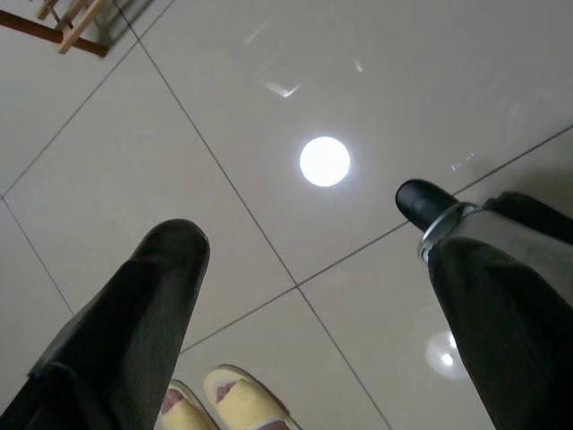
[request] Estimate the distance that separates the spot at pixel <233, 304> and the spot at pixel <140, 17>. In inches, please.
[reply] 23.4 inches
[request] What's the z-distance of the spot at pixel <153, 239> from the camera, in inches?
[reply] 3.5 inches
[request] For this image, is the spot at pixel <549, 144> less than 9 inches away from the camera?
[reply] no
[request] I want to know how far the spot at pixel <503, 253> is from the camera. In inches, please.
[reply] 3.2 inches
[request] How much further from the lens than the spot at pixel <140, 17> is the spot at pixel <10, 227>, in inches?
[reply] 10.7 inches
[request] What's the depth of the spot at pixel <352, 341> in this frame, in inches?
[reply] 26.5 inches
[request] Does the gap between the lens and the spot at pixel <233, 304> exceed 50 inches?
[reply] no
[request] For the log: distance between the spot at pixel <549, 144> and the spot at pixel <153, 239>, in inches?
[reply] 23.2 inches
